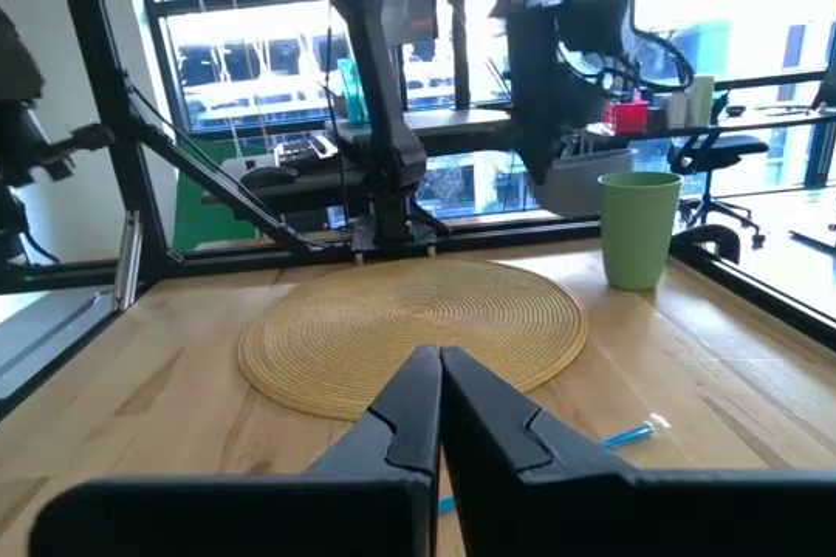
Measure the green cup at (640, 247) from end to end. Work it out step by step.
Real size ≈ 13.6 cm
Edges: (640, 172), (640, 290)
Apparent size = 290 - 172 = 118 px
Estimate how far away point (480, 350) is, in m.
0.47
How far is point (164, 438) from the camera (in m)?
0.39
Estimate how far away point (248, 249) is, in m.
0.78
